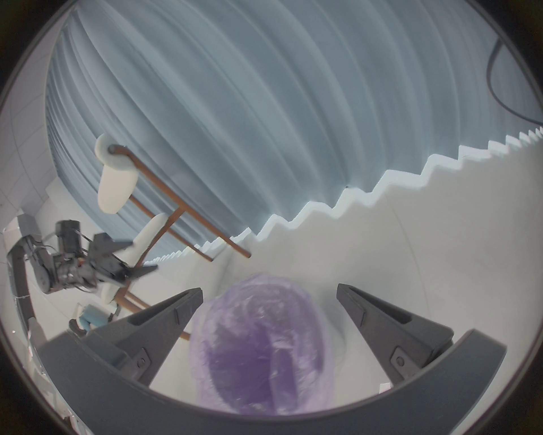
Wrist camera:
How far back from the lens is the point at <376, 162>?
41.7 cm

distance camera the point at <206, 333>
20.8 cm

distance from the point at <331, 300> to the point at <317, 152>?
44.7 cm

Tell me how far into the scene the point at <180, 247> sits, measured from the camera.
125.4 cm

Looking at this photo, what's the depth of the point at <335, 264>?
43.2 cm

